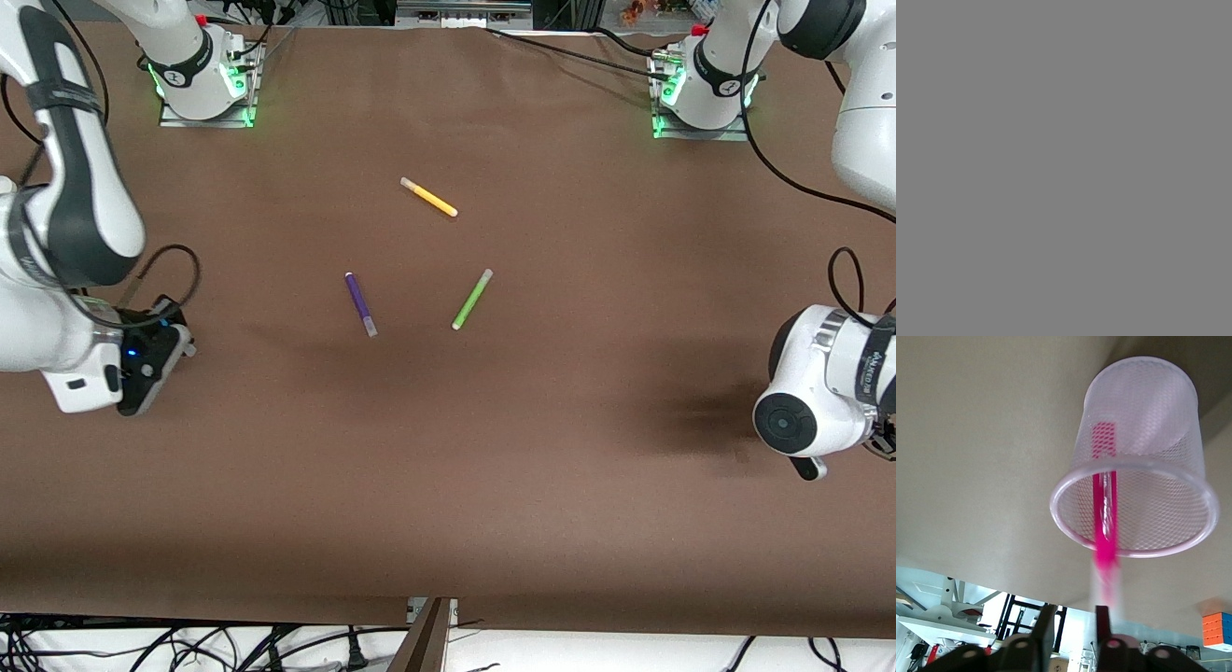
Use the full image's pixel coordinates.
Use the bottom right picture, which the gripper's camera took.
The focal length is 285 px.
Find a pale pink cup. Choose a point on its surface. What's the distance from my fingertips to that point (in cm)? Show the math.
Where the fingertips would meet: pixel (1074, 622), depth ~ 16.4 cm
Pale pink cup: pixel (1148, 431), depth ~ 13.3 cm
Forward = object depth - fingertip depth = 13.3 - 16.4 = -3.1 cm
Right of the fingertips ~ 3.7 cm
Down from the fingertips ~ -10.1 cm
Total distance = sqrt(forward**2 + right**2 + down**2) = sqrt((-3.1)**2 + 3.7**2 + (-10.1)**2) = 11.2 cm
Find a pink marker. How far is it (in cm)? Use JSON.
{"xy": [1104, 519], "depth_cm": 16.8}
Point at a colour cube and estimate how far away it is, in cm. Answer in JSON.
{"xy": [1224, 629], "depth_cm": 56.6}
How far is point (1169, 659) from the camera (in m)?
0.10
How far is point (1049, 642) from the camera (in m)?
0.15
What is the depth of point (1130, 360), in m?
0.17
